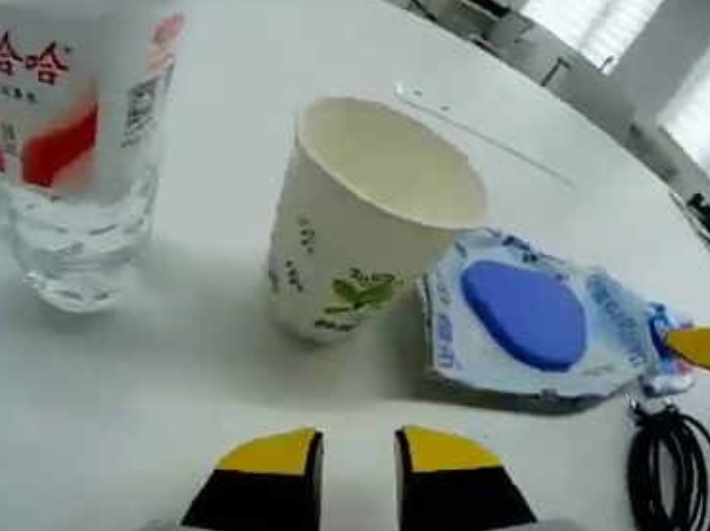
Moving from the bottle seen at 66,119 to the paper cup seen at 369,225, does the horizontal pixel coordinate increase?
Yes.
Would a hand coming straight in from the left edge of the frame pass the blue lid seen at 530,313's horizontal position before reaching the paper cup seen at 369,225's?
No.
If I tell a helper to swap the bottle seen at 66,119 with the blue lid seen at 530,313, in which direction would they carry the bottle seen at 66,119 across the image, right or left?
Right.
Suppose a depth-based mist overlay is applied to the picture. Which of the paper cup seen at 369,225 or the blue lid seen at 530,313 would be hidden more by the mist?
The blue lid.
